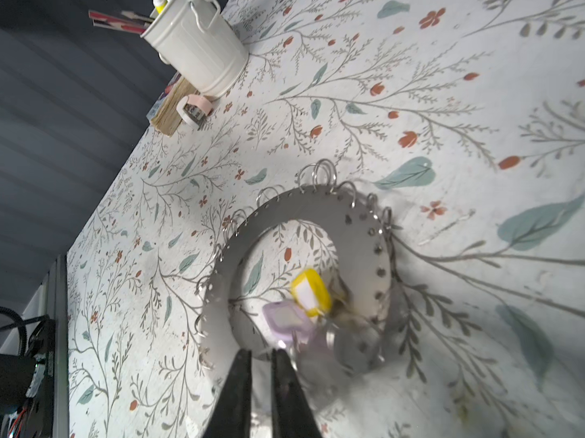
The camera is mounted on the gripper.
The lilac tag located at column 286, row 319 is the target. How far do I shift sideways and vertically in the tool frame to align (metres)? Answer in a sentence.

The in-plane displacement from the gripper axis to the lilac tag located at column 286, row 319 amounts to 0.015 metres to the right and 0.030 metres down.

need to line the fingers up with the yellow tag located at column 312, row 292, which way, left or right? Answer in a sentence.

The yellow tag located at column 312, row 292 is positioned to the gripper's right.

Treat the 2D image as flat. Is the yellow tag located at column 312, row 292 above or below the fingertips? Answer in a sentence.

In the 2D image, the yellow tag located at column 312, row 292 is above the fingertips.

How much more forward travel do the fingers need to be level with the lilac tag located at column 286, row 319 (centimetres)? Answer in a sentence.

Measured along the approach axis, the fingertips are short of the lilac tag located at column 286, row 319 by 4.5 centimetres.

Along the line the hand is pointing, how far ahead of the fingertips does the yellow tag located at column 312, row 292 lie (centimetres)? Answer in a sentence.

Ignoring sideways offset, the yellow tag located at column 312, row 292 is ahead of the fingertips along the gripper's axis by 4.4 centimetres.

